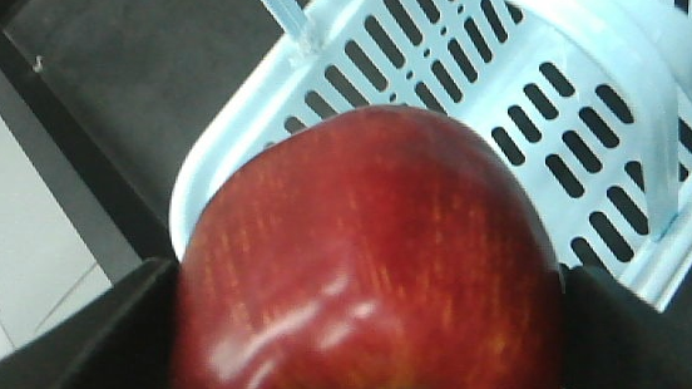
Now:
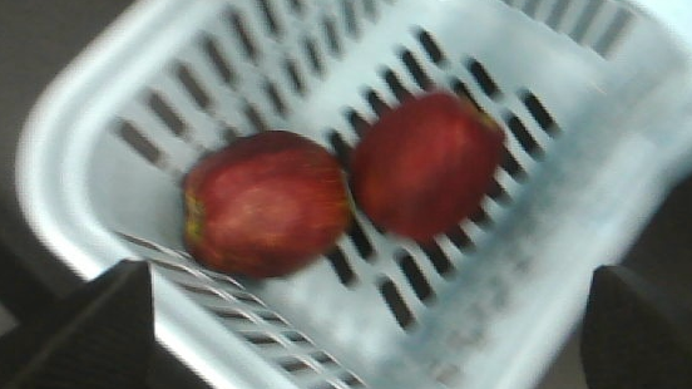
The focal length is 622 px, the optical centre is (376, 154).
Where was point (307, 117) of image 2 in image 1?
hidden
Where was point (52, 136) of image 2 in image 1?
[190, 186]
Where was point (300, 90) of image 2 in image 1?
hidden
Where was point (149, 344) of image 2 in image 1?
on the gripper
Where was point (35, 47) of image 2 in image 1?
hidden
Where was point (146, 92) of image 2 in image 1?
[261, 145]
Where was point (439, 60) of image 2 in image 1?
[566, 88]
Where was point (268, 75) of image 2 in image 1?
hidden
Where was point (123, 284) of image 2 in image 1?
on the gripper
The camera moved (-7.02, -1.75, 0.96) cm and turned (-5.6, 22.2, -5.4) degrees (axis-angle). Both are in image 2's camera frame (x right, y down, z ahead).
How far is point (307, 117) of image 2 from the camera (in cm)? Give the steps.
Match in image 1: hidden, so can't triangulate
Depth by eye ≈ 36.4 cm
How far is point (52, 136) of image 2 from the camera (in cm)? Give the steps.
Match in image 1: (190, 186)
Lens distortion: small
With the camera's turn undone = (190, 186) rotated by (5.6, -22.2, 5.4) degrees = (-125, 90)
Shift in x = -125 − 52 = -177 px
Pixels from centre = -125 − 376 = -501 px
Depth = (focal length × move right − pixels from centre × move ahead) ÷ shift = (622 × (-7.02) − (-501) × 0.96) ÷ (-177) = (-4366.44 − (-480.96)) ÷ (-177) = -3885.48 ÷ (-177) = 22.0 cm
